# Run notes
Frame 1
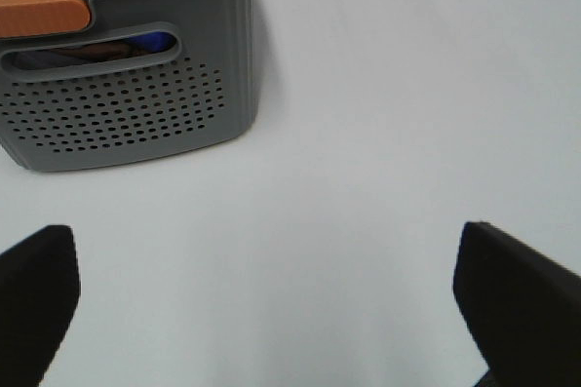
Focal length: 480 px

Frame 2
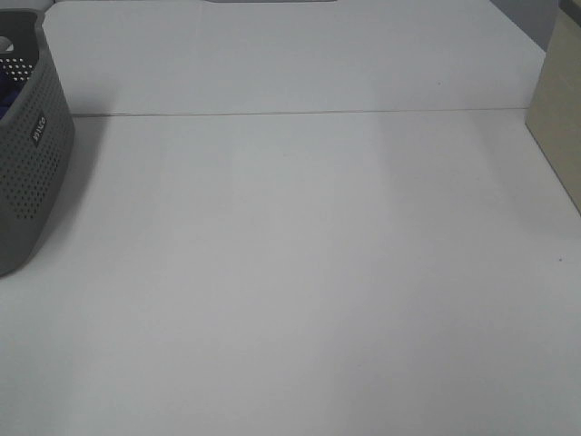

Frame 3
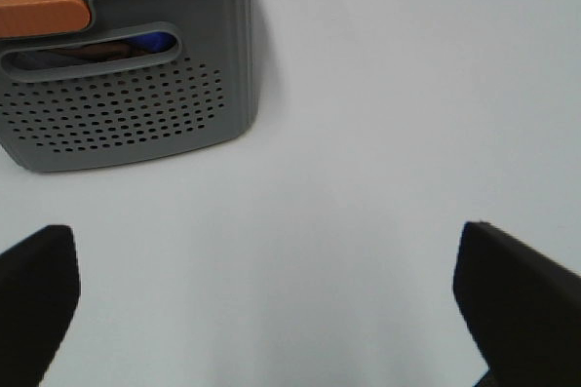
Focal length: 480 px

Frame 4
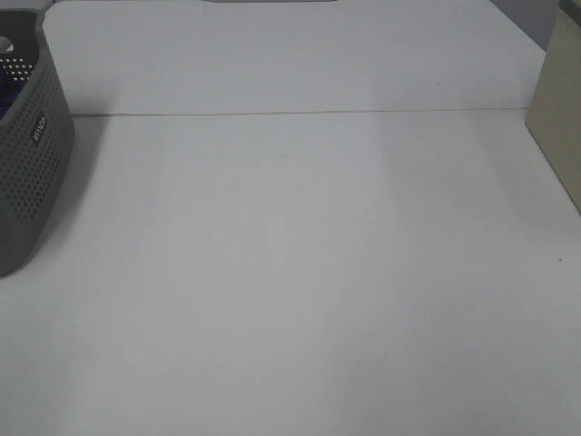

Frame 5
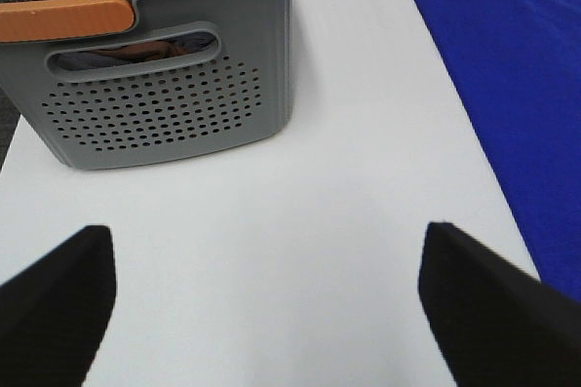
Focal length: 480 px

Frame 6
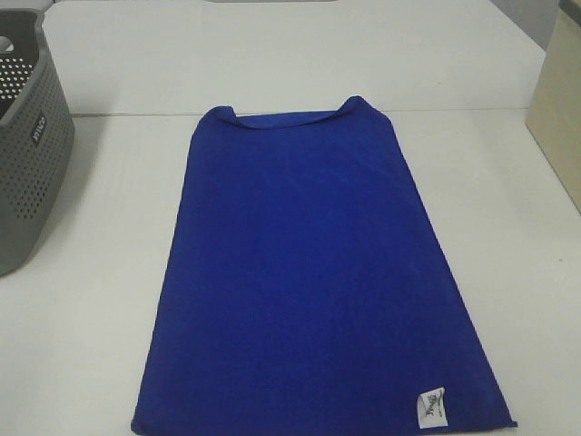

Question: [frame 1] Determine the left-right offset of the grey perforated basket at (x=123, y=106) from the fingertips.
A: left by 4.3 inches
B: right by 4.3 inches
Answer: A

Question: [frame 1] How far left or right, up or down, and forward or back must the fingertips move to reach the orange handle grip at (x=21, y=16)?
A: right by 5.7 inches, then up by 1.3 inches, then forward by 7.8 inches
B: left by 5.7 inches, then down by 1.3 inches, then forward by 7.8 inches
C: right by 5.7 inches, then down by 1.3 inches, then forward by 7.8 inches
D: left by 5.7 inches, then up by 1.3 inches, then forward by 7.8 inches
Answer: D

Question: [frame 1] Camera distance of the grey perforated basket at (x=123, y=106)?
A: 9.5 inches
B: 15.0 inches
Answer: B

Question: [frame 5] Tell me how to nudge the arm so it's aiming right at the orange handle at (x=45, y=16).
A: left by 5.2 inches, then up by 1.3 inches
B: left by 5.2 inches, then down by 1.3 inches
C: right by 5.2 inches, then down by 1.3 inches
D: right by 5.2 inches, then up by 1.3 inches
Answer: A

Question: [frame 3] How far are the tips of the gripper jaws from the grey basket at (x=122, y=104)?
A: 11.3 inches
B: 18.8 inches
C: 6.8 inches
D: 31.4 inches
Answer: A

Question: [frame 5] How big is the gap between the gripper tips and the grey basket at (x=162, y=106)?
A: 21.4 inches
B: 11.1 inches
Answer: B

